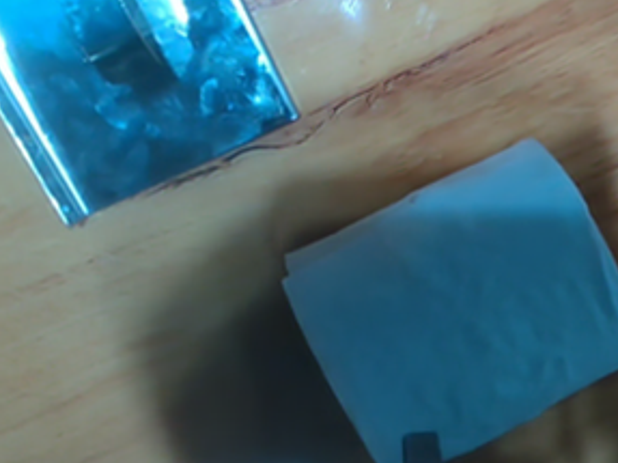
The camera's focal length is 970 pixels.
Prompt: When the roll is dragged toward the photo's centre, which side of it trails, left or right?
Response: right

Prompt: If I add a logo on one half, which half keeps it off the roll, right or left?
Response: left

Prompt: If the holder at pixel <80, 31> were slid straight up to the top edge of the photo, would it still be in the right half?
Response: no

